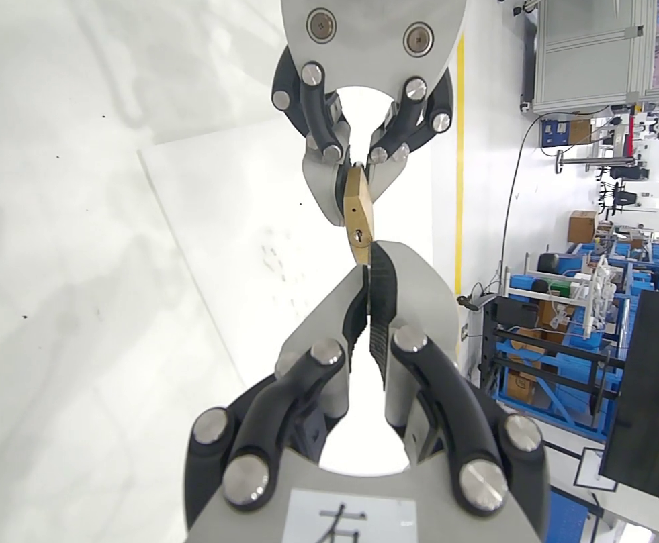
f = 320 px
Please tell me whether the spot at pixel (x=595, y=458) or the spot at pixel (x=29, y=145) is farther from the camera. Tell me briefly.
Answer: It would be the spot at pixel (x=595, y=458).
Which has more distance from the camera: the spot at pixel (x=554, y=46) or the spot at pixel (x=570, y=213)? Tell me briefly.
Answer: The spot at pixel (x=570, y=213) sits farther back.
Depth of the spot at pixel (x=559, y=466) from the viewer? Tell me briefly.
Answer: It's roughly 2.56 metres from the lens.
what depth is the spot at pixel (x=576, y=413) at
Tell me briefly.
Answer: The depth is 2.29 metres.
